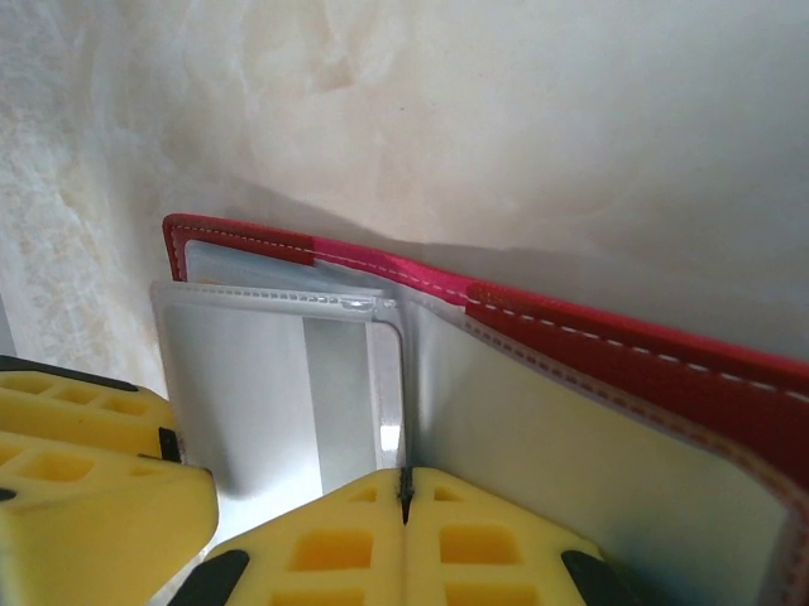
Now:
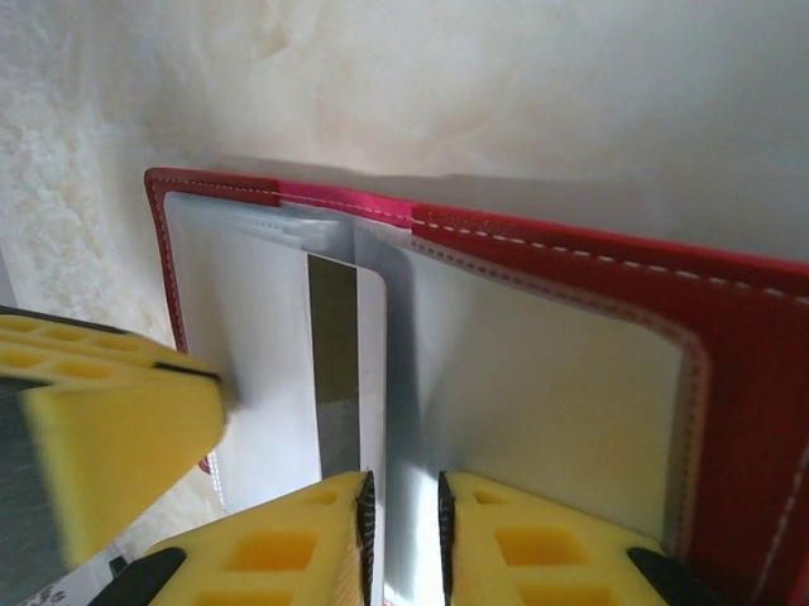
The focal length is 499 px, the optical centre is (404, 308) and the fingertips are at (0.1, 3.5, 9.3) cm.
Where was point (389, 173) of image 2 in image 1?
[467, 243]
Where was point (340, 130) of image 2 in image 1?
[410, 185]
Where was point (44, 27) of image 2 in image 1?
[53, 14]
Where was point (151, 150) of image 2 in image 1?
[171, 166]
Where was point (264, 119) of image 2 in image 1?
[315, 157]
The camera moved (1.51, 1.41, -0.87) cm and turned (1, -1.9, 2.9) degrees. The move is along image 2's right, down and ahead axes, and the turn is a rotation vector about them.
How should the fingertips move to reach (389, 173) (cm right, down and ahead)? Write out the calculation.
Match in image 1: (467, 243)
Lens distortion: small
With the camera's turn undone = (467, 243) rotated by (-1, 1.9, -2.9) degrees = (481, 248)
Disparity in x = 481 - 389 = 92 px
Pixels from centre = 481 - 404 = 77 px
Depth = (focal length · move right - pixels from centre · move ahead) / disparity = (499 · 1.51 - 77 · (-0.87)) / 92 = (753.49 - (-66.99)) / 92 = 820.48 / 92 = 8.9 cm
Right of the camera = (x - centre x) · depth / focal length = (389 - 404) · 8.9 / 499 = -0.3 cm
Down from the camera = (y - centre y) · depth / focal length = (173 - 308) · 8.9 / 499 = -2.4 cm
From the fingertips = (right, down, depth) - fingertips = (-0.3, -2.4, 8.9) - (0.1, 3.5, 9.3) = (-0.4, -5.9, -0.4) cm
Between the fingers? no
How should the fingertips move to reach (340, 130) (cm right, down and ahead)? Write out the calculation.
Match in image 1: (410, 185)
Lens distortion: small
With the camera's turn undone = (410, 185) rotated by (-1, 1.9, -2.9) degrees = (421, 194)
Disparity in x = 421 - 340 = 81 px
Pixels from centre = 421 - 404 = 17 px
Depth = (focal length · move right - pixels from centre · move ahead) / disparity = (499 · 1.51 - 17 · (-0.87)) / 81 = (753.49 - (-14.79)) / 81 = 768.28 / 81 = 9.5 cm
Right of the camera = (x - centre x) · depth / focal length = (340 - 404) · 9.5 / 499 = -1.2 cm
Down from the camera = (y - centre y) · depth / focal length = (130 - 308) · 9.5 / 499 = -3.4 cm
From the fingertips = (right, down, depth) - fingertips = (-1.2, -3.4, 9.5) - (0.1, 3.5, 9.3) = (-1.3, -6.9, 0.2) cm
Between the fingers? no
